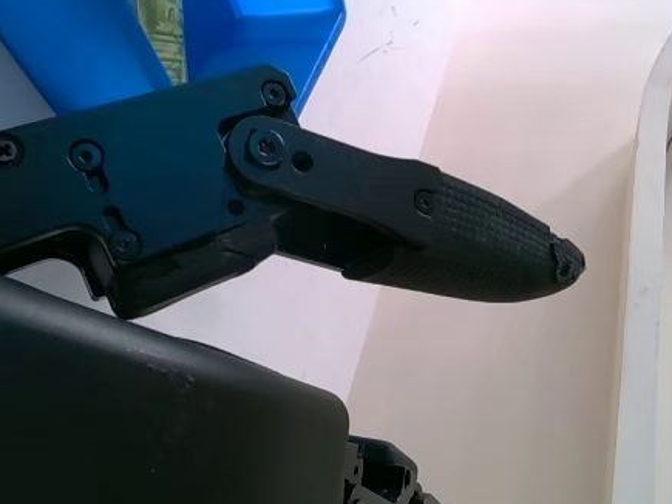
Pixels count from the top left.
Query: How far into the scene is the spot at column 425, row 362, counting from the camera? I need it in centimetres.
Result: It's 97.8 cm away.
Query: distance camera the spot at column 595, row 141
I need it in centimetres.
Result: 108.7 cm or so.
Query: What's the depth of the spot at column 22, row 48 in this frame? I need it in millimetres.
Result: It's roughly 231 mm from the lens.
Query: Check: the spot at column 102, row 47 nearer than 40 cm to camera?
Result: Yes
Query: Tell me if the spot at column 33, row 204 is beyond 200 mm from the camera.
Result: No
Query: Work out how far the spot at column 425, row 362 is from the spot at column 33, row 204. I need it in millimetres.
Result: Approximately 938 mm.
